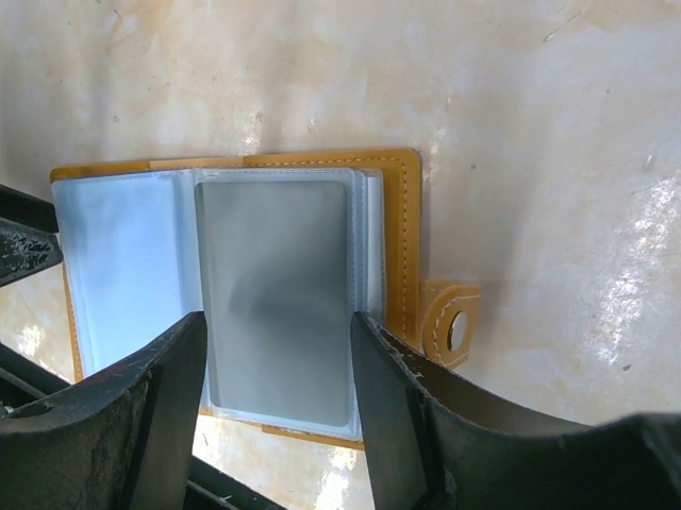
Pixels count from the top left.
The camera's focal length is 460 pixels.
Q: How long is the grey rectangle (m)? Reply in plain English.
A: That's around 0.085 m.
